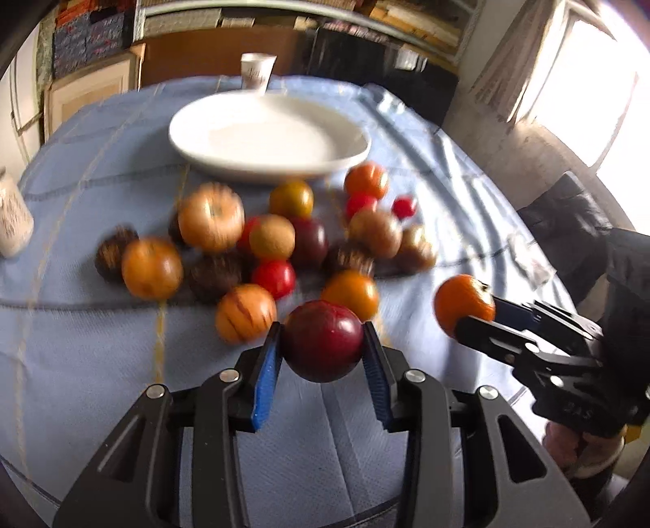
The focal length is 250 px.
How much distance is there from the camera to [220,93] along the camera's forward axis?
0.402 meters

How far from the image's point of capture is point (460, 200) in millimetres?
334

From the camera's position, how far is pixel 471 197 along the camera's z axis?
352 mm

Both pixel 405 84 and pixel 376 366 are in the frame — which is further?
pixel 405 84

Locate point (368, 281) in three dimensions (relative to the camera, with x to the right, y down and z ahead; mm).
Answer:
(30, 9, 161)

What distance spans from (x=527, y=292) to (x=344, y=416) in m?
0.300

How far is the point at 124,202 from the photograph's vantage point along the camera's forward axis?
191 mm

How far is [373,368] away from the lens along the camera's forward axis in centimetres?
9.7

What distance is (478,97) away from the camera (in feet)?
3.441

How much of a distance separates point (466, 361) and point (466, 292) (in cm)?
7.6

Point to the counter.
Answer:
(102,345)

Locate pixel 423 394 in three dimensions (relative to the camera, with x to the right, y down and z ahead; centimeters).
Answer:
(3.4, 4.2, 7.1)

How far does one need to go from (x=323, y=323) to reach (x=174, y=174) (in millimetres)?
239

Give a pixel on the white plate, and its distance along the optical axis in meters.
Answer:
(268, 133), 0.308 meters

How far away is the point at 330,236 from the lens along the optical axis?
0.738 ft

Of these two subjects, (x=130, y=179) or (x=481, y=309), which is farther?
(x=130, y=179)

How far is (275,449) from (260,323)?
0.074 meters

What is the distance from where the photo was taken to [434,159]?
40.1 centimetres

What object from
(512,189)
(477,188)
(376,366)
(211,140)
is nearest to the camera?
(376,366)
